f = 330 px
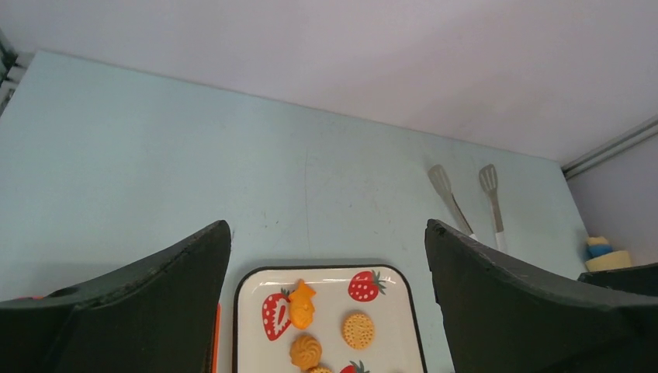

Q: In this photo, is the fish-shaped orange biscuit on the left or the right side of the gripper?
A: Left.
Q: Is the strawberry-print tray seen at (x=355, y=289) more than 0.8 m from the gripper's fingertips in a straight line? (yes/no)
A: No.
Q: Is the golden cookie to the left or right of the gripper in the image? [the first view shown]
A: Right.
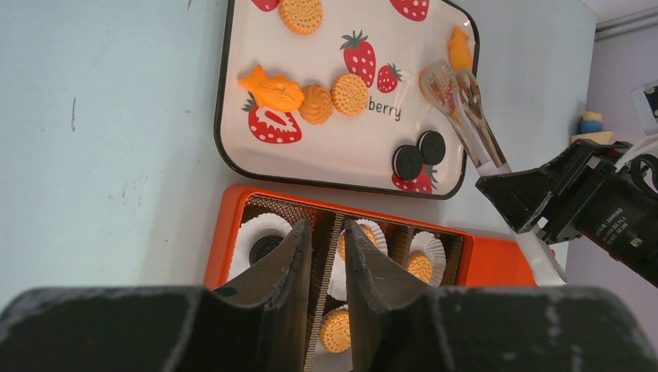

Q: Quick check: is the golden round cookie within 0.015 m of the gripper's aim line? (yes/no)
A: No.
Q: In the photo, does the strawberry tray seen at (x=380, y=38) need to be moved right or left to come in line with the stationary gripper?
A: Left.
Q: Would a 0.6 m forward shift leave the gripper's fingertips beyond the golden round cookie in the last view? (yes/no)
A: Yes.
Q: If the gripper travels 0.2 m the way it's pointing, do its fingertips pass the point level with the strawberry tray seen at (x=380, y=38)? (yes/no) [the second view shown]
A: No.
